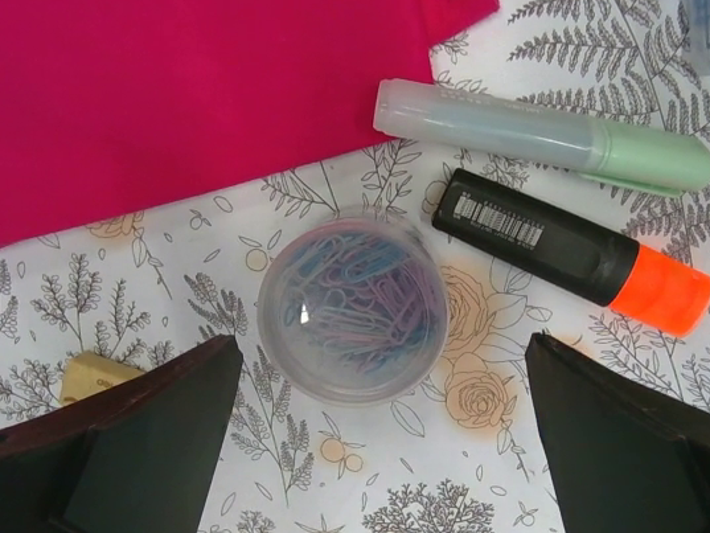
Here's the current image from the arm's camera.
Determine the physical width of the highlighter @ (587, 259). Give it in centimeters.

2.5 centimeters

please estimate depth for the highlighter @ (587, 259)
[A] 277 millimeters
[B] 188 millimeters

[B] 188 millimeters

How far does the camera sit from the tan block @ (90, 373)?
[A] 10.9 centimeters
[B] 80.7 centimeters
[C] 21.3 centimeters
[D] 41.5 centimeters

[C] 21.3 centimeters

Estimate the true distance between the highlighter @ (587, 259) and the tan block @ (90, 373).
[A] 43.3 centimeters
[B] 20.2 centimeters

[B] 20.2 centimeters

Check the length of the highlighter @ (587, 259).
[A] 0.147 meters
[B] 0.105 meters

[B] 0.105 meters

